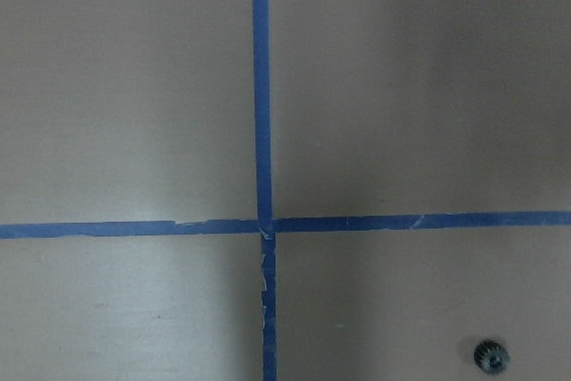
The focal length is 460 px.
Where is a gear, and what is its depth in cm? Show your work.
Pixel: (492, 358)
Edges: (477, 348), (506, 367)
Size in the image = √((506 − 477)² + (367 − 348)²) = 35 px
Physical size ≈ 2.4 cm
Distance = focal length × physical size ÷ size in the image = 460 × 2.4 ÷ 35 = 31.5 cm
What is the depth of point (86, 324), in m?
0.338
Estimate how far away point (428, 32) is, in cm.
29.8
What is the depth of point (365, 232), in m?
0.324
